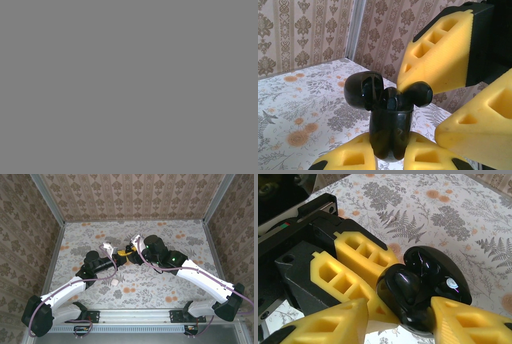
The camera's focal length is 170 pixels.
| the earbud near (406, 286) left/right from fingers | 0.4cm to the right. |
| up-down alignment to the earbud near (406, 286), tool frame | 1.1cm up. |
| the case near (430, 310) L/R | Right. |
